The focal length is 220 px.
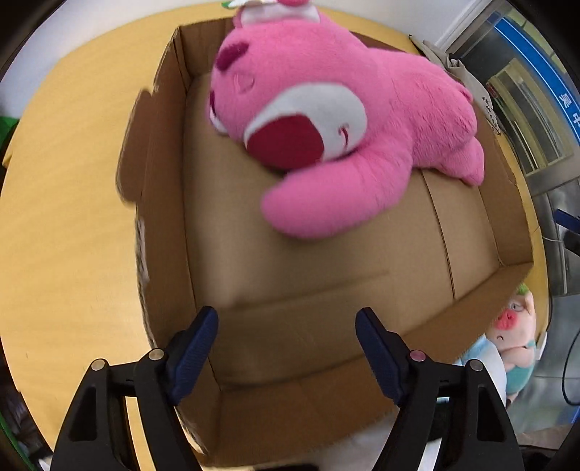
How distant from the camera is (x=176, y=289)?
127 millimetres

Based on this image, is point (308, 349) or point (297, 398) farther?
point (308, 349)

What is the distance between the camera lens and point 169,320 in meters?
0.105

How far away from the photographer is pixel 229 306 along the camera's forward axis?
0.540 feet

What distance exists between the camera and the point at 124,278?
6.17 inches

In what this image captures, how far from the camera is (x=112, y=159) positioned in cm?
17.1

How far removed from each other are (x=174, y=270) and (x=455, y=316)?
0.867 feet

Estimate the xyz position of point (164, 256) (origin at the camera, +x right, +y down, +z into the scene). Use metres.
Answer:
(-0.073, 0.004, 0.118)

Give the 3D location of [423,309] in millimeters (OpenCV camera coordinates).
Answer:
(147, 65, 200)

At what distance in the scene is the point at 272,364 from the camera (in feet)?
0.532

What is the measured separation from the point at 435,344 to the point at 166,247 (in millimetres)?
221

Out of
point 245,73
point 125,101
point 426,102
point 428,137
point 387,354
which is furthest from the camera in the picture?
point 125,101

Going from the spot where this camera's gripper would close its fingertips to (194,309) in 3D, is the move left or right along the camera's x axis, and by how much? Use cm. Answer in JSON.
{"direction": "left", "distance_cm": 6.8}

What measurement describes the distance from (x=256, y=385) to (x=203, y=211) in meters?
0.150

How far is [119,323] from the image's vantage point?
0.148 metres

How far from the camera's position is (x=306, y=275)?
0.595ft

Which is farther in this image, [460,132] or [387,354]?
[460,132]

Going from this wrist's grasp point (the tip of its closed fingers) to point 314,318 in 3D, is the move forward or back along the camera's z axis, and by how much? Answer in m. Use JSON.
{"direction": "forward", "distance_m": 0.045}

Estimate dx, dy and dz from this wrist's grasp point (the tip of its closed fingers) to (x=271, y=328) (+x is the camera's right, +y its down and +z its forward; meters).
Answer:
(-0.012, 0.028, 0.037)

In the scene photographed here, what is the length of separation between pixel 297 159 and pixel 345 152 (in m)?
0.039

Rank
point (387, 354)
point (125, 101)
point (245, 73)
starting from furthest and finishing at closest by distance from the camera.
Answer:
point (125, 101), point (245, 73), point (387, 354)

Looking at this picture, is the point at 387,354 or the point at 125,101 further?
the point at 125,101

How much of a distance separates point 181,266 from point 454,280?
11.45 inches

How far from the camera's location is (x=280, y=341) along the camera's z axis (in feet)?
0.548

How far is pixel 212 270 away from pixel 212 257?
0.011 m

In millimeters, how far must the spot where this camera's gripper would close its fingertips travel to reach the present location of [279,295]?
44

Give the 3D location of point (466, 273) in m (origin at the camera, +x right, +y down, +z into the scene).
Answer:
(0.239, 0.033, 0.224)
